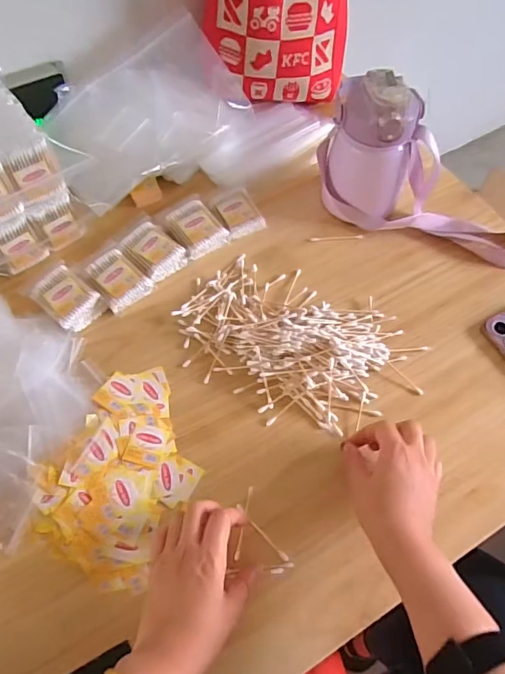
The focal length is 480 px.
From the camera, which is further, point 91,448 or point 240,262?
point 240,262

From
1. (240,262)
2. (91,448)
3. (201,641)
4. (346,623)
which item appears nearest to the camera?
(201,641)

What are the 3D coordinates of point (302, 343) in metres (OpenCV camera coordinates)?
(0.055, 0.007, 0.522)

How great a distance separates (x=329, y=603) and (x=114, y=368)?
1.106ft

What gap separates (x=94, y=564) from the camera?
1.518 ft

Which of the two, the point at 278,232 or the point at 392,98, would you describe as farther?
the point at 278,232

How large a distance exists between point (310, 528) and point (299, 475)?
0.173 ft

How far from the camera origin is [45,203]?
584 millimetres

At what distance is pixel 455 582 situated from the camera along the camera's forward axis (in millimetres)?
364

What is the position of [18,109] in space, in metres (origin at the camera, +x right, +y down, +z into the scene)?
(-0.275, -0.267, 0.559)

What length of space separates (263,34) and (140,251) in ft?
1.16

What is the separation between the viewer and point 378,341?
56.2 cm

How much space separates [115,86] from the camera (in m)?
0.64

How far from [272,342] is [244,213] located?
215mm

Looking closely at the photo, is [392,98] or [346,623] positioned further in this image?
[392,98]

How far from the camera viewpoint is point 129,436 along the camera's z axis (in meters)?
0.52

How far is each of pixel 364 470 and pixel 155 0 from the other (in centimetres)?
72.8

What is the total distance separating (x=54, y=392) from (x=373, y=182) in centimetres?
45.7

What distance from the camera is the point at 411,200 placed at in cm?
64.7

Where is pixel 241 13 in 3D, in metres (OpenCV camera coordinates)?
(-0.015, -0.441, 0.649)

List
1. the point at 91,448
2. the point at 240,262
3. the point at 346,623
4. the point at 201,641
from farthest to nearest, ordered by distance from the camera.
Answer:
1. the point at 240,262
2. the point at 91,448
3. the point at 346,623
4. the point at 201,641

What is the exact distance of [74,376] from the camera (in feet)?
1.80

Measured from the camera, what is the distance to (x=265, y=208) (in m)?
0.68
